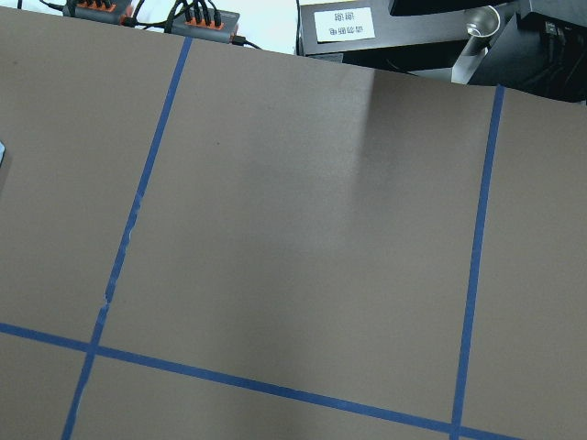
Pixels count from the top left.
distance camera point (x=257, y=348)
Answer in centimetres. Its depth is about 46.8 centimetres.
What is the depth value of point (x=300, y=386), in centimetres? It's roughly 45.9 centimetres from the lens.
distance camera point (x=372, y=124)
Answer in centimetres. Estimated at 52.3 centimetres.
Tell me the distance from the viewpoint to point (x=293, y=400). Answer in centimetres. I'd say 45.6 centimetres.
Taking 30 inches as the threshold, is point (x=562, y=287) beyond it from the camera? Nope
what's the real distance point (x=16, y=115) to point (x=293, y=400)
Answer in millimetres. Approximately 486 millimetres.
